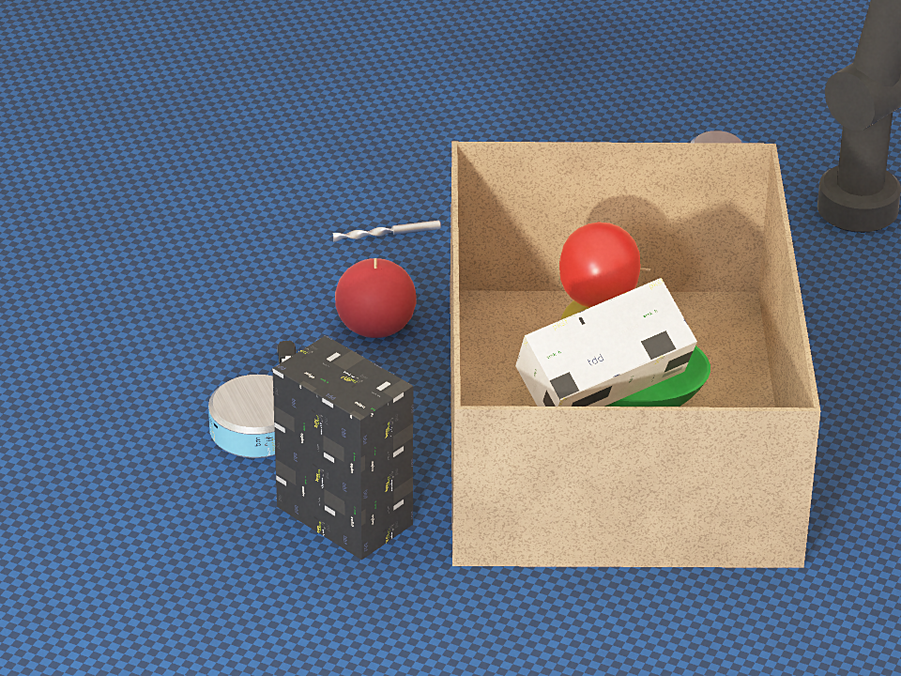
Calculate the distance from the spot at x=358, y=214 to the can seen at x=244, y=416.
Approximately 0.38 m.
Please verify whether the lens is less than 1.8 m from the can seen at x=244, y=416. Answer yes or no.
no
Give me the range from the camera to the spot at x=534, y=71.
3.20 m from the camera.
So how far away from us is the box seen at x=343, y=446 in this picture?
It's roughly 2.51 m from the lens.
What distance separates the spot at x=777, y=386 from the camera?
I'd say 2.72 m.
Tell me the distance from the viewpoint to the spot at x=824, y=105.
The depth is 3.15 m.
